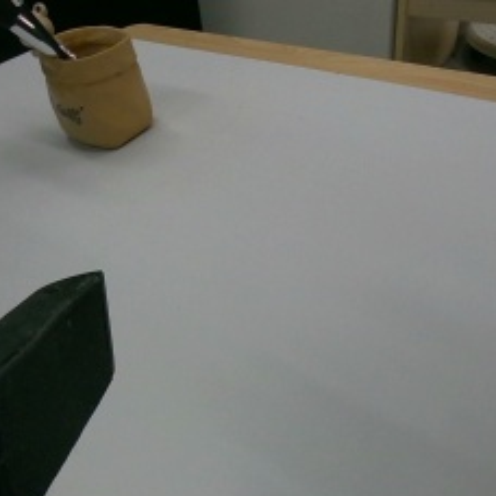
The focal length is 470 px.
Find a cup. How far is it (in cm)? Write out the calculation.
Location: (96, 92)
Edge pixels: (78, 29), (115, 147)
Size in the image = √((115 − 78)² + (147 − 29)²) = 124 px
True size ≈ 10.4 cm
Depth = focal length × true size ÷ size in the image = 470 × 10.4 ÷ 124 = 39.4 cm
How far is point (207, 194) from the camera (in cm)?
34.0
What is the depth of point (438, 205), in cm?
30.7
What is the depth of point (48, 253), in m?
0.310
